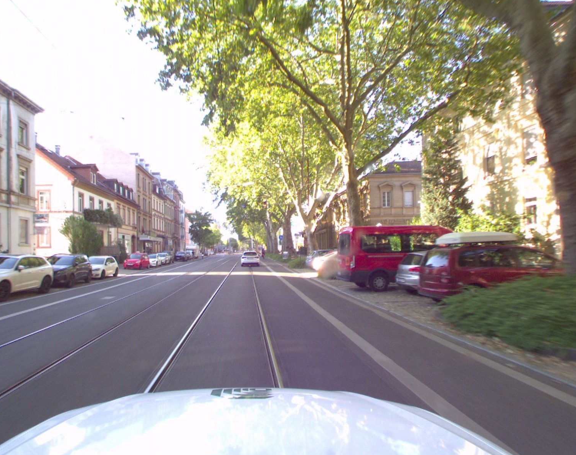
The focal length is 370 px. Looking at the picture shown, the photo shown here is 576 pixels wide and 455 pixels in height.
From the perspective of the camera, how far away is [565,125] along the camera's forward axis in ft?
25.1

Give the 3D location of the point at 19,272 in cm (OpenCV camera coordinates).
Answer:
(-1021, 169, 1277)

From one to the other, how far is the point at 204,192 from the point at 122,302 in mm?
38999

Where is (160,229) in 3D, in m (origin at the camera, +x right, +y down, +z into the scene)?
(-25.51, 0.34, 71.09)

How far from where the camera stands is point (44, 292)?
1451 cm

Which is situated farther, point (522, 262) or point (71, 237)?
point (71, 237)

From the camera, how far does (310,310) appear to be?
9585 millimetres

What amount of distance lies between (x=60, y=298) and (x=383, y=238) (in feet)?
42.5

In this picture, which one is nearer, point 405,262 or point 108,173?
point 405,262

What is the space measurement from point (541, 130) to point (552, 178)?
0.99 meters

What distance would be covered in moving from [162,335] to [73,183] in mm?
31613

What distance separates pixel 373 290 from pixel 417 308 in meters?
4.18

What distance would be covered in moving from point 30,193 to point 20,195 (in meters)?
1.49

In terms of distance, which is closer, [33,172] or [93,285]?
[93,285]

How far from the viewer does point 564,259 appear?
7961mm

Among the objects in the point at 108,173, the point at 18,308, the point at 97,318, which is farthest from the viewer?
the point at 108,173

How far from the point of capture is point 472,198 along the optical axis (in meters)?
25.5

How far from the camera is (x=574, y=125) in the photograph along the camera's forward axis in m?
7.57

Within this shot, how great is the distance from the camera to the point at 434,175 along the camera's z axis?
87.2 ft

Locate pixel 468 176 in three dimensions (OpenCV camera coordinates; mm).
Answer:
(11131, -3117, 25573)

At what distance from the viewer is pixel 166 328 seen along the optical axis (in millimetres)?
6913

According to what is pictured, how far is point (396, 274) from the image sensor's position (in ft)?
45.8

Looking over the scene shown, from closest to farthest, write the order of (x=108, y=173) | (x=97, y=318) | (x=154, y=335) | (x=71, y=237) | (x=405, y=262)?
(x=154, y=335) → (x=97, y=318) → (x=405, y=262) → (x=71, y=237) → (x=108, y=173)
